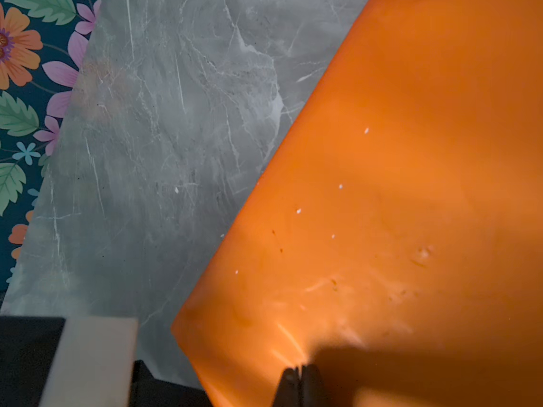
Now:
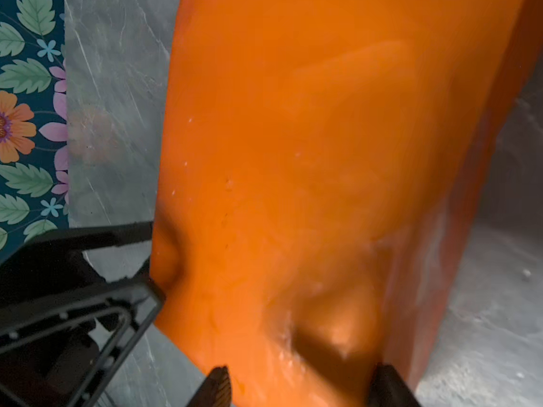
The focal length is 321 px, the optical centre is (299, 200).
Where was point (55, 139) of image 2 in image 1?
[59, 81]
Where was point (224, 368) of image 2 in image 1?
moved
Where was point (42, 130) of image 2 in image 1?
[45, 66]
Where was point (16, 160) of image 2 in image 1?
[4, 88]
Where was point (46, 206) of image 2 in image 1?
[21, 149]
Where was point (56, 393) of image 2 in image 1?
moved
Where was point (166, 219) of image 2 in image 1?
moved
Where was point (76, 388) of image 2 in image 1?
moved
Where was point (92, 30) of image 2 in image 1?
out of view
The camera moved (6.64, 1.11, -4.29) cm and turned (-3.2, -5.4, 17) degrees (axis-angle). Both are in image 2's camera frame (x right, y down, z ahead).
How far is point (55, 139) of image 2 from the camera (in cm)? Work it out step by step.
Same point in image 1: (59, 81)
Lens distortion: small, but non-square pixels can throw off triangulation
Depth by eye ~ 56.6 cm
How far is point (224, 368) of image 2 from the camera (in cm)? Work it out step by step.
Same point in image 1: it moved, so can't triangulate
Depth by eye ~ 9.3 cm
